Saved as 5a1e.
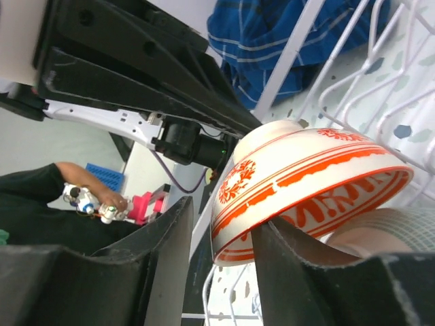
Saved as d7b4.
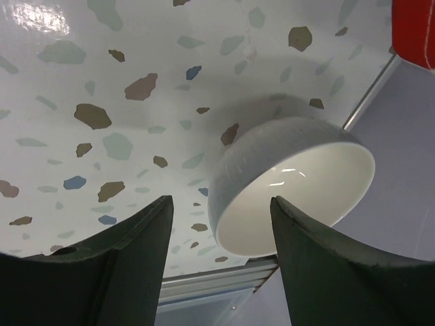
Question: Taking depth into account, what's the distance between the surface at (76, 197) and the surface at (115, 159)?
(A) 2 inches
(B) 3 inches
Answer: (A)

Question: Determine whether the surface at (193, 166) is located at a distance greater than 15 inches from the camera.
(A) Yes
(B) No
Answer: (B)

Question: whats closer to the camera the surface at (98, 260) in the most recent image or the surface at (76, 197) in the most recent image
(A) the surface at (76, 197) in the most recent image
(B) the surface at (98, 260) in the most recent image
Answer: (B)

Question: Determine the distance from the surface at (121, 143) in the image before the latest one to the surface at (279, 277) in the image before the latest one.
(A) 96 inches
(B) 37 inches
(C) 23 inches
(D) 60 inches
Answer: (A)

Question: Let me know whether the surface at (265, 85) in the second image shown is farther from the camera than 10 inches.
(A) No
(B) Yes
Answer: (A)

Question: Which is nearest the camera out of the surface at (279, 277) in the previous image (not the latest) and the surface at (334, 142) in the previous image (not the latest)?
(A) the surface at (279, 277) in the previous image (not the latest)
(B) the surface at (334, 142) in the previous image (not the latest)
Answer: (A)

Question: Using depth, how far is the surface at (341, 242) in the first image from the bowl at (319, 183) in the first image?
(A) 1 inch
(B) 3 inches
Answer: (B)

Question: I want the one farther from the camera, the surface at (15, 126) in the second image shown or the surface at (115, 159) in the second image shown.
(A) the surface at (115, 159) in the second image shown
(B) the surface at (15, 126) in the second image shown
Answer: (A)

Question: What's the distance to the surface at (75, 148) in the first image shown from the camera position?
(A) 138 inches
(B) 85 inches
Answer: (B)

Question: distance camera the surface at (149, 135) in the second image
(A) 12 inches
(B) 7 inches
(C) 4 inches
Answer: (B)

